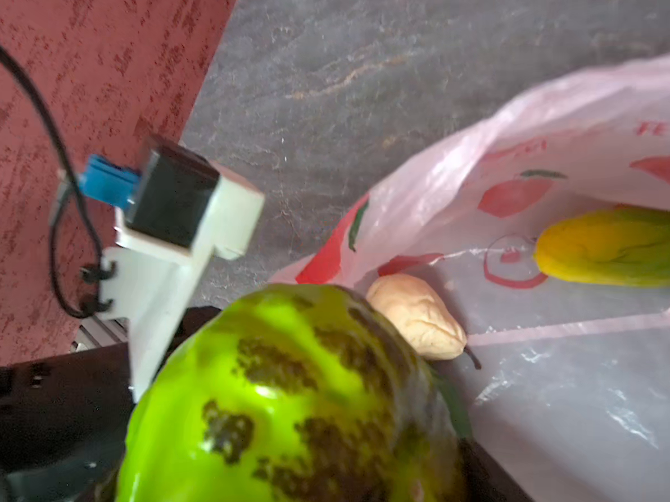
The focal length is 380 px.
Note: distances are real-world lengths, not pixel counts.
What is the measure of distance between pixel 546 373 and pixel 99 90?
68.4cm

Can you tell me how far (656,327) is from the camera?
0.973 ft

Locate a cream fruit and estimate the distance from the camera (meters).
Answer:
[416, 316], 0.312 meters

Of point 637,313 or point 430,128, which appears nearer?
point 637,313

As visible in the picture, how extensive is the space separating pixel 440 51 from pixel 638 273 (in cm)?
28.6

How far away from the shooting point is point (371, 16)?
498mm

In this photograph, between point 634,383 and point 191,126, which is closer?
point 634,383

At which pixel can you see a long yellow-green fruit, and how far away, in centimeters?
(654, 246), 27.2 centimeters

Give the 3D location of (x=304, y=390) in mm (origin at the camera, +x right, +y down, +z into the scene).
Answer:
(-5, 21, 61)

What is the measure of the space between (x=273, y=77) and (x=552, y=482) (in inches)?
21.33

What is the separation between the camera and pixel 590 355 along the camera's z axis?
30.8 cm

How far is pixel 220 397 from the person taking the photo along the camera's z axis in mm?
59

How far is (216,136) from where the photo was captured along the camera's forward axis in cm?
58.9

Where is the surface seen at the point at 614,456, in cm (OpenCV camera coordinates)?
(19.1, 13.4, 28.8)

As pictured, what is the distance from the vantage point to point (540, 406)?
31.3 centimetres

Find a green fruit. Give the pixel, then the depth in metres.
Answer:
(286, 433), 0.057 metres

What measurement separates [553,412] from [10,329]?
723 mm

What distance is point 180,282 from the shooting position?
142 mm

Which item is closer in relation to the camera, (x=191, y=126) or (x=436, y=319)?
(x=436, y=319)

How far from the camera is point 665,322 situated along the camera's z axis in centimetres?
29.5
